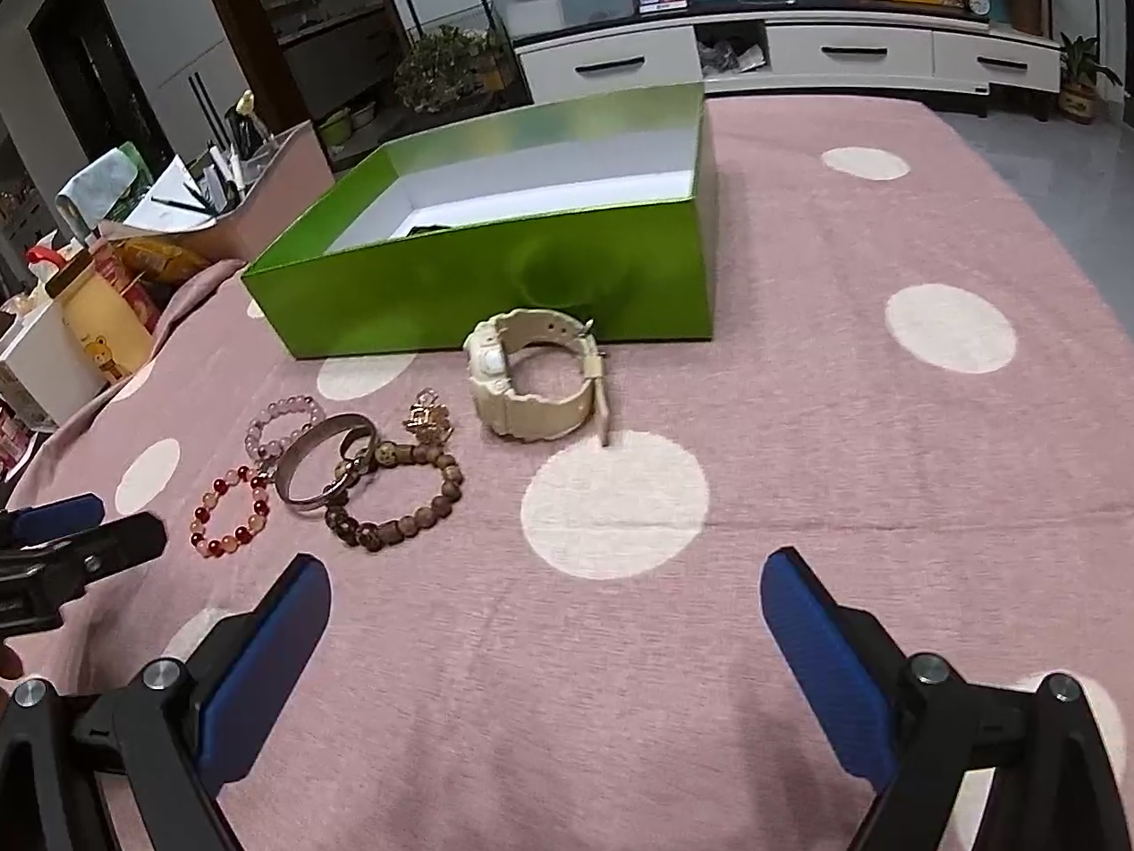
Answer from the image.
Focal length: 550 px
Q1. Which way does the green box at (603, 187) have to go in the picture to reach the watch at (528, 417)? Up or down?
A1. Down

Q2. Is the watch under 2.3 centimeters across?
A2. No

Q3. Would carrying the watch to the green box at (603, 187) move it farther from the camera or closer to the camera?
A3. Farther

